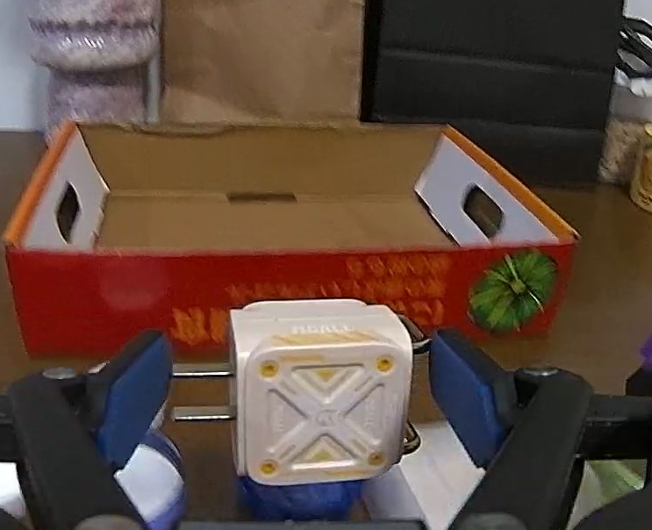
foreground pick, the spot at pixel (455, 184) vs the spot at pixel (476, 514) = the spot at pixel (476, 514)
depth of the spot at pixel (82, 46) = 55.7 centimetres
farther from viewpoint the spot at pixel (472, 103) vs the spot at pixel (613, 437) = the spot at pixel (472, 103)
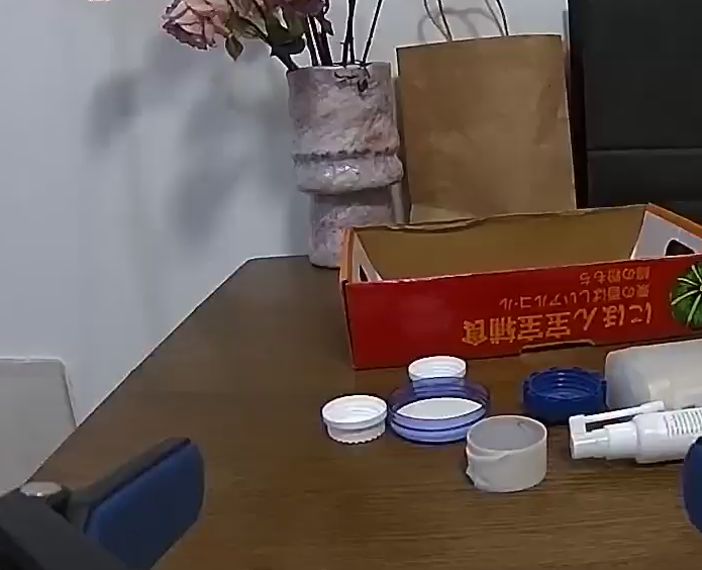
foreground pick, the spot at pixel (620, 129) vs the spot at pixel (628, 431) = the spot at pixel (628, 431)
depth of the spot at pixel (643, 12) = 78.4 centimetres
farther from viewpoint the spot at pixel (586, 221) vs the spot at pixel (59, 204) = the spot at pixel (59, 204)
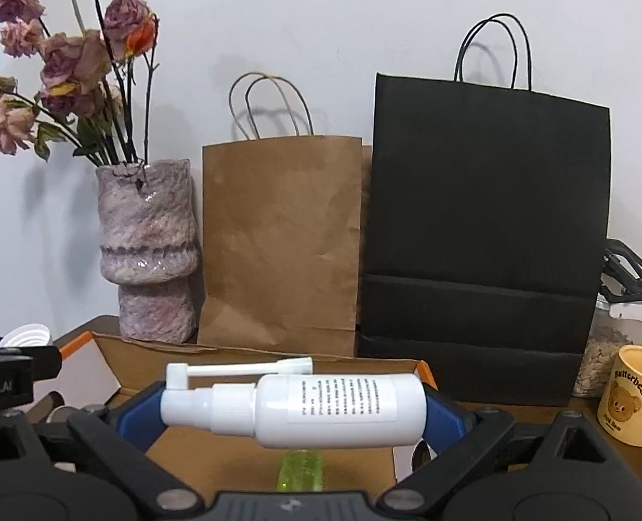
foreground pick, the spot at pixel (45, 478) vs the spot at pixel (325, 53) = the spot at pixel (45, 478)
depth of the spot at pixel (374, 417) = 11.4 centimetres
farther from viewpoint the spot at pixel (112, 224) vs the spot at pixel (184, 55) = the spot at pixel (184, 55)
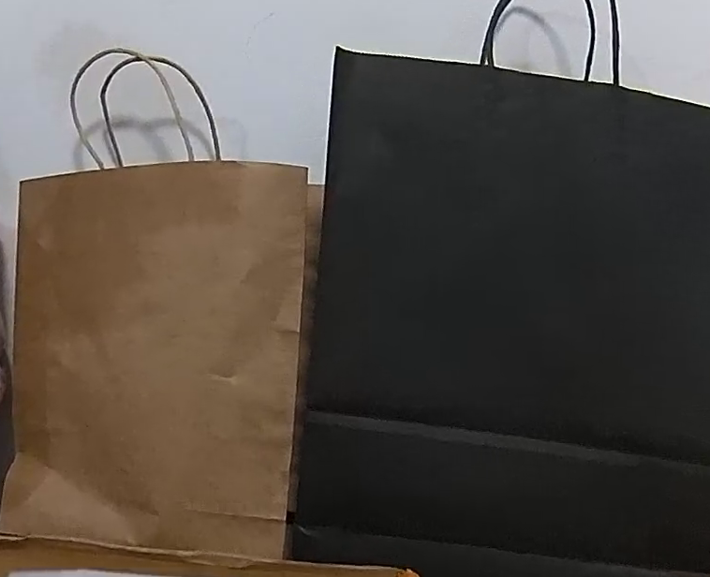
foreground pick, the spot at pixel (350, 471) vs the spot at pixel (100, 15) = the spot at pixel (350, 471)
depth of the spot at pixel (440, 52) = 47.2 centimetres
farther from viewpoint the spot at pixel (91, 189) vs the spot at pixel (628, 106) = the spot at pixel (91, 189)
